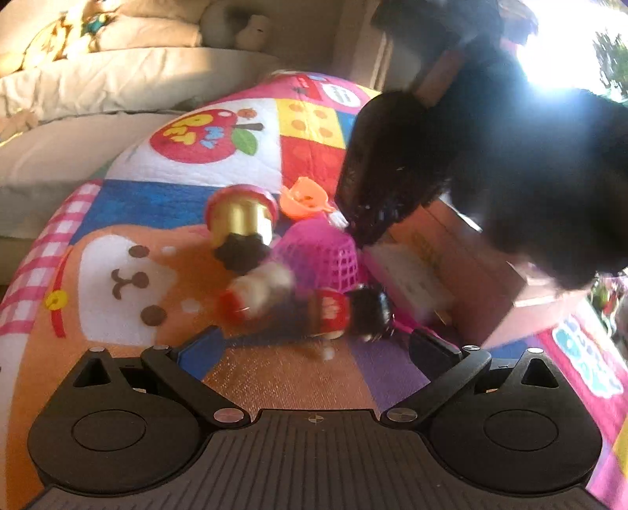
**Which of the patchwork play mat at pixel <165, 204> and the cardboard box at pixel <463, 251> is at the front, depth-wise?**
Closer: the cardboard box

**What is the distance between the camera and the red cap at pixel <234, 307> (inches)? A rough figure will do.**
The red cap at pixel <234, 307> sits about 6 inches away.

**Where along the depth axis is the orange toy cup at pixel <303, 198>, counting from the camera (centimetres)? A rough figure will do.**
About 27 centimetres.

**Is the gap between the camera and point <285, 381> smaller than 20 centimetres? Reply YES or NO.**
YES

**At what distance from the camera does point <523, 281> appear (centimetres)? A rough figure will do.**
Depth: 15 centimetres.

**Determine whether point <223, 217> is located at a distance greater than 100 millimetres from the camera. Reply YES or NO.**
YES

